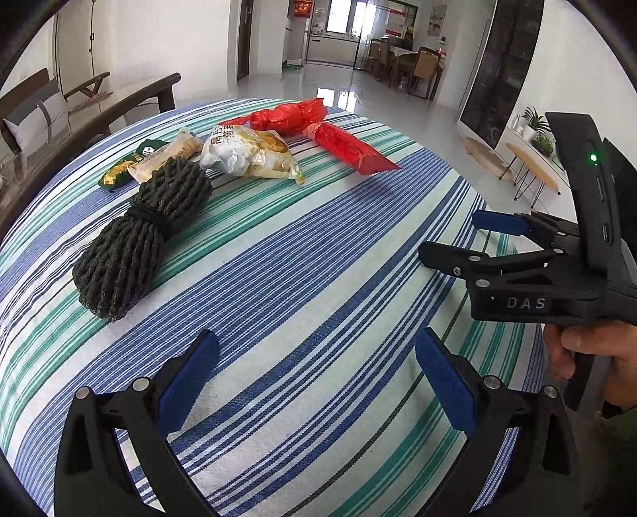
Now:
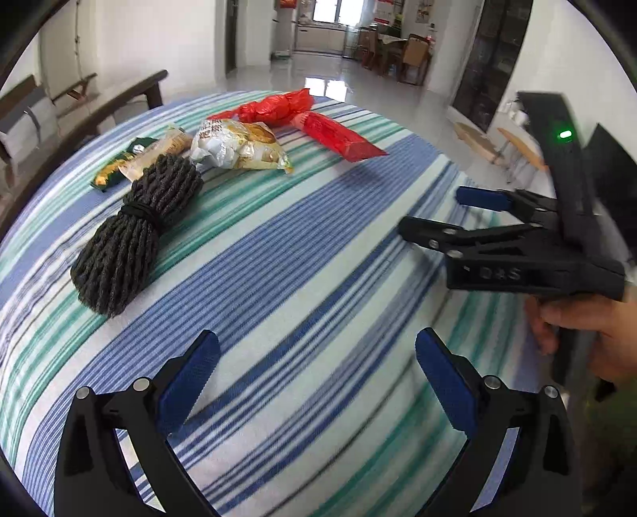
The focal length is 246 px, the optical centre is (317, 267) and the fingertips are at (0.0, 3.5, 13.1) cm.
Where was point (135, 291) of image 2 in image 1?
[138, 296]
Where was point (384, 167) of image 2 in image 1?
[396, 181]
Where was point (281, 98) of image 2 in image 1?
[294, 107]
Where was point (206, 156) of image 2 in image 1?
[216, 162]
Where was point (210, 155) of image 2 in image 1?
[220, 161]
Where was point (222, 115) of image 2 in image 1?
[234, 121]
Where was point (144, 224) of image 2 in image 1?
[150, 227]
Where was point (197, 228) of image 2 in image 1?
[205, 235]
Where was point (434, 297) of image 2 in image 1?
[445, 315]
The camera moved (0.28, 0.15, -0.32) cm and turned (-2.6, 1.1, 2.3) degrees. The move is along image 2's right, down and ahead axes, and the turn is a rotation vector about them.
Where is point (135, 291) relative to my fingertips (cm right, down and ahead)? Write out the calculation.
In image 1: (138, 296)
Lens distortion: too large to triangulate
Estimated depth: about 10.9 cm
Right of the camera: about -10.2 cm
Down from the camera: about 1.4 cm
From the fingertips = (right, down, depth) - fingertips = (-10.2, 1.4, 10.9) - (0.0, 3.5, 13.1) = (-10.2, -2.1, -2.2) cm
Between the fingers? no
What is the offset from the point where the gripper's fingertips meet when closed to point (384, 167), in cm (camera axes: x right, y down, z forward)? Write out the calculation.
In image 1: (396, 181)
Lens distortion: small
Corrected for the turn = (396, 181) rotated by (2.6, -1.1, -2.3) degrees = (388, 166)
Disparity in x = 388 - 384 = 4 px, too small to triangulate
Estimated depth: about 22.7 cm
Right of the camera: about 6.8 cm
Down from the camera: about -10.1 cm
From the fingertips = (right, down, depth) - fingertips = (6.8, -10.1, 22.7) - (0.0, 3.5, 13.1) = (6.8, -13.6, 9.6) cm
Between the fingers? no
